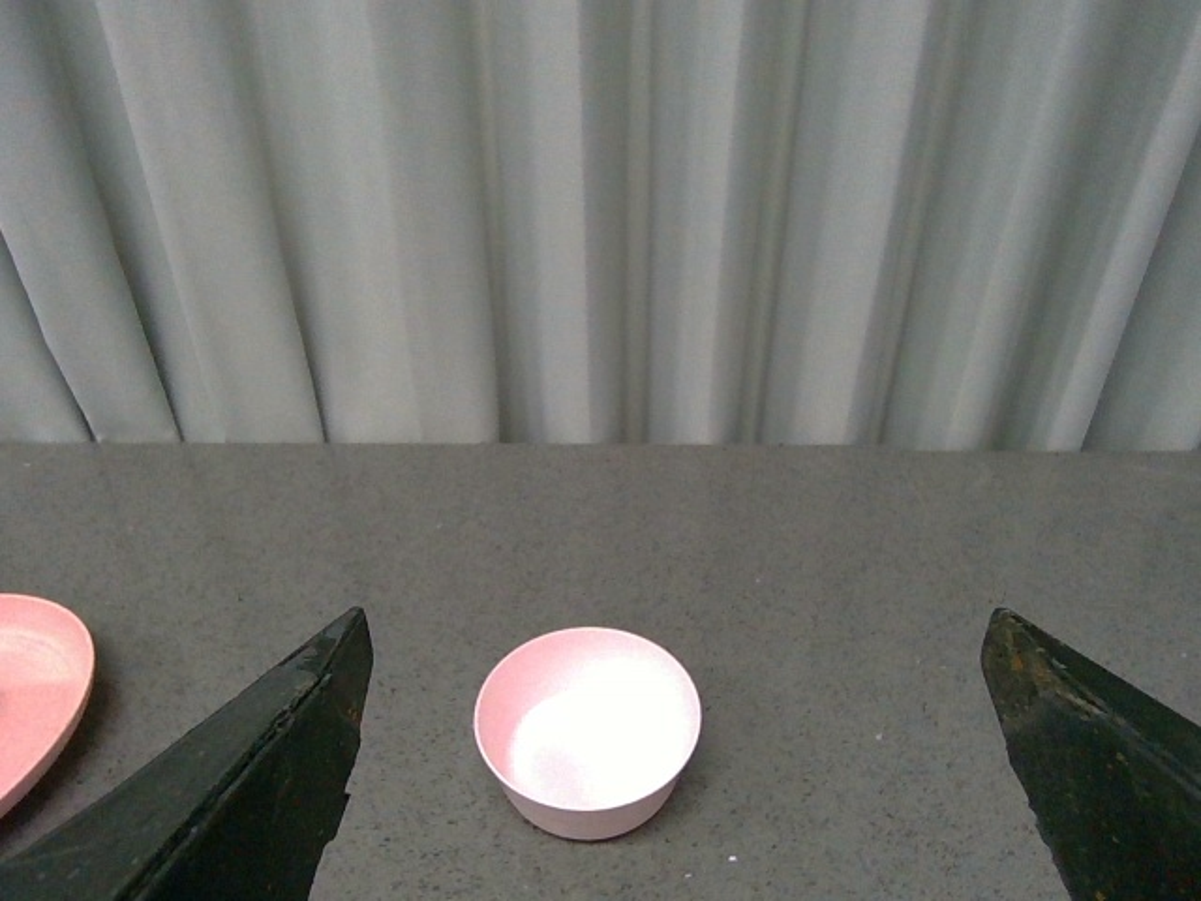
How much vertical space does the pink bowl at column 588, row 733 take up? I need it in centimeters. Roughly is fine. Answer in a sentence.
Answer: Its top is 4 centimeters up.
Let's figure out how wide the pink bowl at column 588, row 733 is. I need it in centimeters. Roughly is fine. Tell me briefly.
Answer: Around 12 centimeters, I'd say.
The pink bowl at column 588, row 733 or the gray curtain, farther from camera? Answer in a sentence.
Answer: The gray curtain lies farther out.
